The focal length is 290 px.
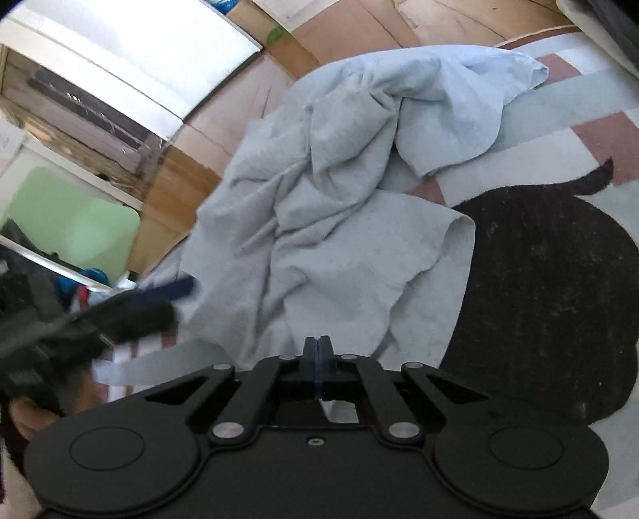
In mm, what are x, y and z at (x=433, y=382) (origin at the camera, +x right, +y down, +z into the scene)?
(35, 34, 80)

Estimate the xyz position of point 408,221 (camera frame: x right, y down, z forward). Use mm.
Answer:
(77, -41, 237)

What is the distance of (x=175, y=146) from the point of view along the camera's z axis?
1.322 metres

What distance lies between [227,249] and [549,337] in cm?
33.9

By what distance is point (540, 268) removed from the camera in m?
0.150

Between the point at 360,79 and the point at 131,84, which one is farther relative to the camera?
the point at 131,84

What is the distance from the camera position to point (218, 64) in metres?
1.153

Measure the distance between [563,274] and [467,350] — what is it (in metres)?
0.081

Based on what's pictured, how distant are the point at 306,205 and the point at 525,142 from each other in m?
0.221

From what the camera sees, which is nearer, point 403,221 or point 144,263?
point 403,221

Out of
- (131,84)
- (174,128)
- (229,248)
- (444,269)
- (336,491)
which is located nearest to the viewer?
(336,491)

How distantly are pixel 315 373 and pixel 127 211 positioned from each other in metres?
1.297

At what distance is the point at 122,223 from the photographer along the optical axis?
40.74 inches

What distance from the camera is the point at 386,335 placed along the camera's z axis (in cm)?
21.4

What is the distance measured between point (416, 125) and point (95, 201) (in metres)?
1.230

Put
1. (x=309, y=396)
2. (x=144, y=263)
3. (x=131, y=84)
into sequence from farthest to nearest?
(x=131, y=84)
(x=144, y=263)
(x=309, y=396)

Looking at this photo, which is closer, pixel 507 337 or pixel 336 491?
pixel 336 491

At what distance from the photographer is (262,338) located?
29.0 cm

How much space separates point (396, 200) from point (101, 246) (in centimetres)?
112.6

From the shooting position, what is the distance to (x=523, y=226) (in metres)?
0.167

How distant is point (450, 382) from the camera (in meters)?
0.076

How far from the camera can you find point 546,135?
170 mm

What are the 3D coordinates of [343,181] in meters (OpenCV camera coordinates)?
(0.028, -0.091, 0.292)
